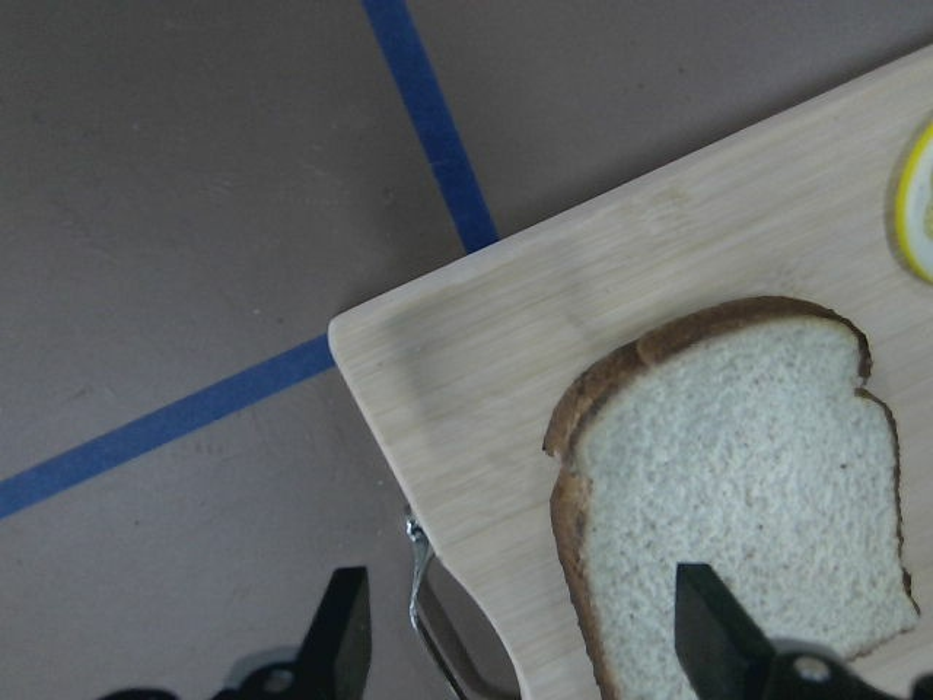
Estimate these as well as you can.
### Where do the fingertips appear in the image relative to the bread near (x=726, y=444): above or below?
below

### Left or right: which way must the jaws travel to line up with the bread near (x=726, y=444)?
right

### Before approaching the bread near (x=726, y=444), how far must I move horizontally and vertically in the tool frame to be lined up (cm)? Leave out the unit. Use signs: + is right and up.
(6.0, 2.8)

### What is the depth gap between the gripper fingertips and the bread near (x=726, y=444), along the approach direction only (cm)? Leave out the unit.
3.4

